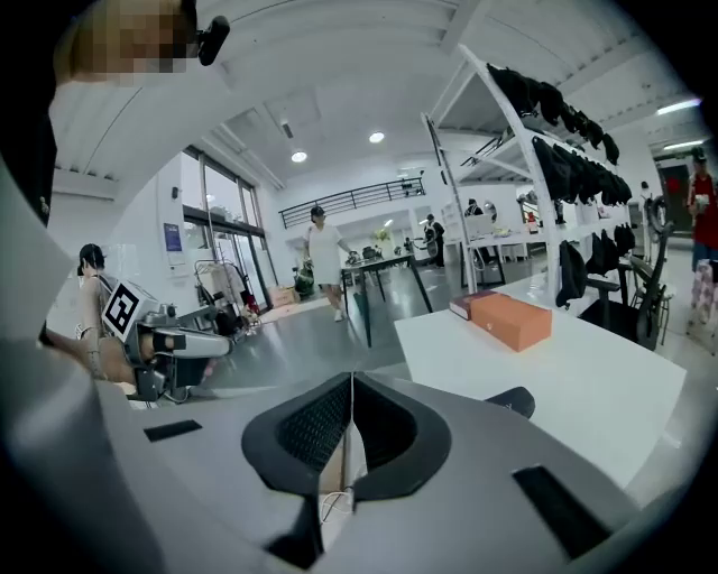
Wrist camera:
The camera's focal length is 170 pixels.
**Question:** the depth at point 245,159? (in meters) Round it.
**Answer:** 3.76m

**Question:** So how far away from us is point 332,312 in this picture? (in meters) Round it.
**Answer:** 2.99m

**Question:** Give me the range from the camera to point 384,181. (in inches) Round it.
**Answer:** 222in

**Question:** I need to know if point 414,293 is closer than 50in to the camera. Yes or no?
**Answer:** No

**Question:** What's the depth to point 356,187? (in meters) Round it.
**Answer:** 5.55m

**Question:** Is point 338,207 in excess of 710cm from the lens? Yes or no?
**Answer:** No

